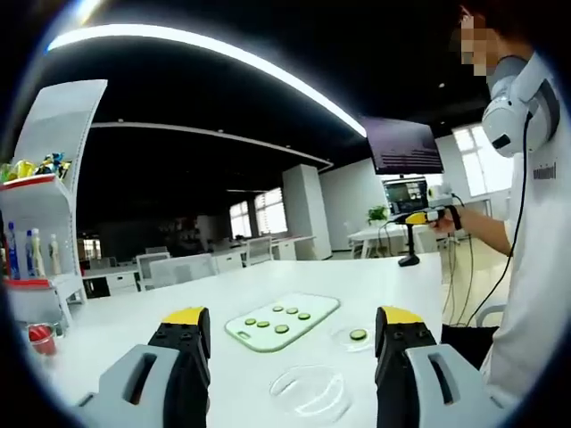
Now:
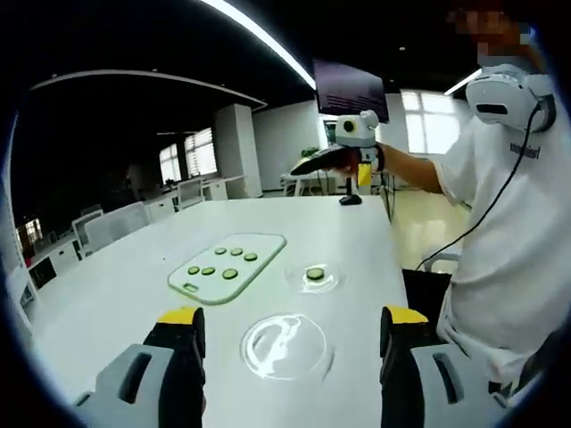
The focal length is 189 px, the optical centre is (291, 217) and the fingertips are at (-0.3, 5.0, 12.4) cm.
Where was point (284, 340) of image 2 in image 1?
[311, 385]
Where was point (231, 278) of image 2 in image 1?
[282, 333]
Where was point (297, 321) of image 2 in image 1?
[328, 372]
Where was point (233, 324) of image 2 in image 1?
[273, 368]
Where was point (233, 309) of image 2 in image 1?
[277, 357]
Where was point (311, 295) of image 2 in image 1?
[349, 352]
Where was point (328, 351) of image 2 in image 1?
[346, 397]
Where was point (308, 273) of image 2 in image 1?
[351, 333]
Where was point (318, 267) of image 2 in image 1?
[363, 328]
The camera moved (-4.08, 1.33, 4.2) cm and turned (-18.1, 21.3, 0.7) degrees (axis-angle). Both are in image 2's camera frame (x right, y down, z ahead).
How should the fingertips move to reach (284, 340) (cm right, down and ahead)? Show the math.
Same point in image 1: (311, 385)
Lens distortion: too large to triangulate
Depth by eye ≈ 20.4 cm
Right of the camera ≈ -0.9 cm
Down from the camera ≈ 15.7 cm
Offset = (right, down, depth) − fingertips = (-0.9, 15.7, 20.4) − (-0.3, 5.0, 12.4) = (-0.6, 10.7, 8.0) cm
Between the fingers? no
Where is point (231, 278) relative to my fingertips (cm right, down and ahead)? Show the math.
Same point in image 1: (282, 333)
Lens distortion: too large to triangulate
Depth by eye ≈ 34.1 cm
Right of the camera ≈ -11.6 cm
Down from the camera ≈ 12.0 cm
Offset = (right, down, depth) − fingertips = (-11.6, 12.0, 34.1) − (-0.3, 5.0, 12.4) = (-11.3, 7.0, 21.7) cm
Between the fingers? no
